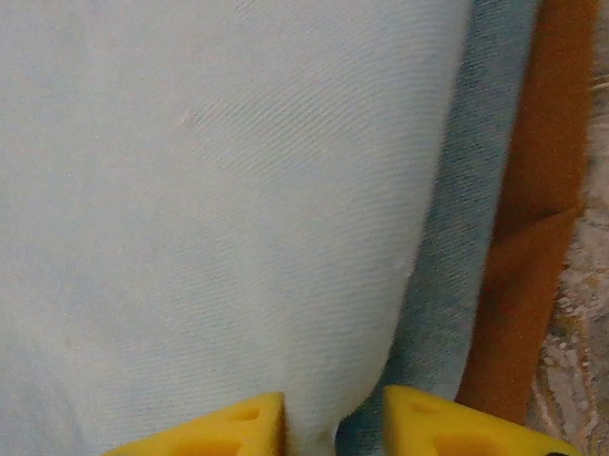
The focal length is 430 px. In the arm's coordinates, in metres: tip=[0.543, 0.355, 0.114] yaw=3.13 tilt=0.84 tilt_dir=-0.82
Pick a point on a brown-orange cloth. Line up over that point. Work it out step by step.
Brown-orange cloth: pixel (540, 200)
Going straight down, the gripper lands at: (336, 409)
Gap right in the picture ≈ 0.031 m
Gap up in the picture ≈ 0.052 m
Picture right, in the arm's axes = (cos(yaw), sin(yaw)) = (cos(3.13), sin(3.13)) = (-1.000, 0.012)
Picture up, in the arm's axes = (-sin(yaw), cos(yaw)) = (-0.012, -1.000)
Move = gap right × picture right + gap up × picture up = 0.031 × (-1.000, 0.012) + 0.052 × (-0.012, -1.000) = (-0.032, -0.052) m
New position = tip + move = (0.543, 0.355) + (-0.032, -0.052) = (0.511, 0.303) m
Length of the move = √((-0.032)² + (-0.052)²) = 0.061 m
Already lined up (within 0.02 m)? 0.061 ≥ 0.02, so no
